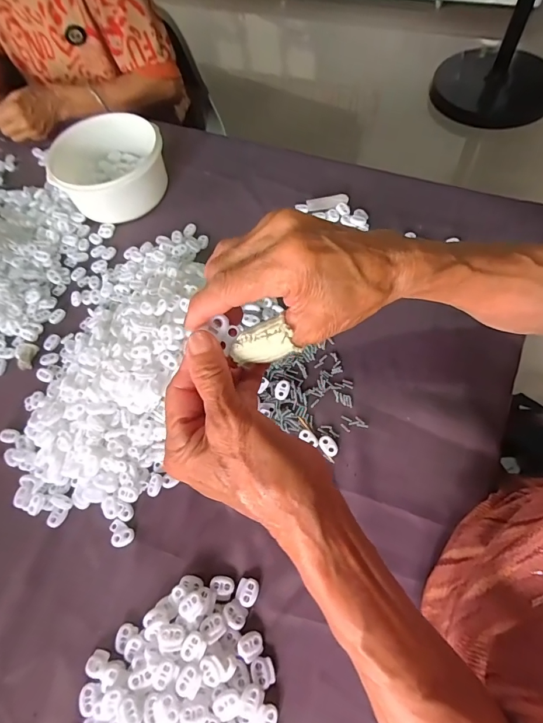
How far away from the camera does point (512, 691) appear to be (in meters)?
0.234

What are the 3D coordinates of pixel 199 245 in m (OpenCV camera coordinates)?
(-0.100, -0.162, 0.551)

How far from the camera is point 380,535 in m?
0.375

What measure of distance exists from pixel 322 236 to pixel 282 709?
1.207 feet

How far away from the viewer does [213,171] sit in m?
0.629

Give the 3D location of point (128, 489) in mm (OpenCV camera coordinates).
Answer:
(-145, 130, 400)

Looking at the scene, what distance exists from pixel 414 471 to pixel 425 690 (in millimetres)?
218

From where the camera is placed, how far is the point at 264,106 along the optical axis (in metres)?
2.143

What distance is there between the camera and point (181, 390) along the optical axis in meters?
0.223

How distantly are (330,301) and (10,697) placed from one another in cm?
43.6

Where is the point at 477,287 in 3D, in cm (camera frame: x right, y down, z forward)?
(13.7, -4.9, 26.5)

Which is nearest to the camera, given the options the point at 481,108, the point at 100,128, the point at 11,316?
the point at 11,316

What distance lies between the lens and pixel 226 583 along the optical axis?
1.198 ft

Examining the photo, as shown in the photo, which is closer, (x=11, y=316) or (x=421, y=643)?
(x=421, y=643)

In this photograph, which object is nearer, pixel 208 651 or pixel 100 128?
pixel 208 651

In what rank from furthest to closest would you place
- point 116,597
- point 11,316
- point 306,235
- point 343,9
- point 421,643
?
point 343,9 → point 11,316 → point 116,597 → point 421,643 → point 306,235

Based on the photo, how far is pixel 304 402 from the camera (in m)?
0.443

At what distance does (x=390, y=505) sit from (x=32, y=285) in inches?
20.45

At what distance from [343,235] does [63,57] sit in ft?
2.569

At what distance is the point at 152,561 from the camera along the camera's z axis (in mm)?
381

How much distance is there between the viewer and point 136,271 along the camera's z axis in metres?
0.529

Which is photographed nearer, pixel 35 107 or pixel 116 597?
pixel 116 597

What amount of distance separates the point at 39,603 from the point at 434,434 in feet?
1.391
